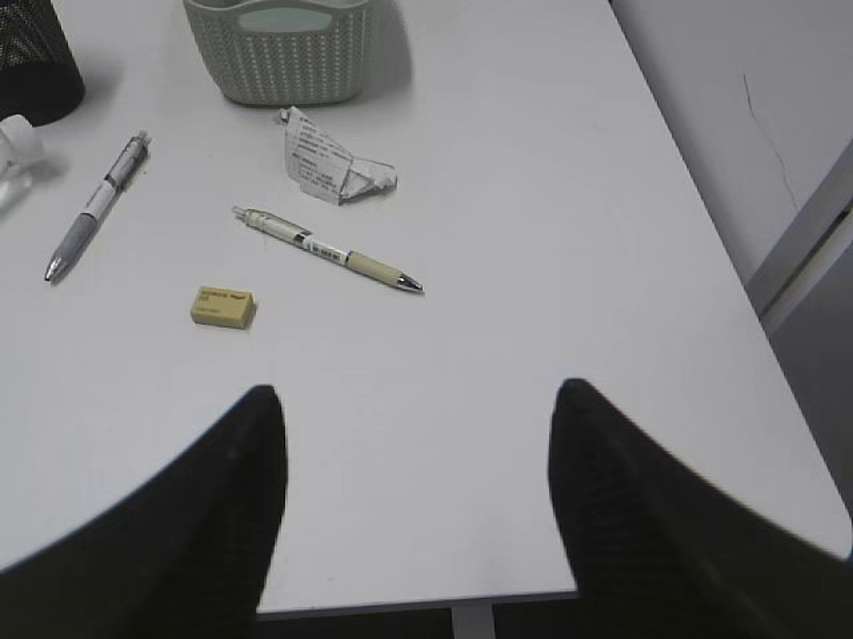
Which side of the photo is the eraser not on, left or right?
Right
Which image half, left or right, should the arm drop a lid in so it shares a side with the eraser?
Left
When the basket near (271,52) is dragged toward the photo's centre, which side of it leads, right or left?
Right
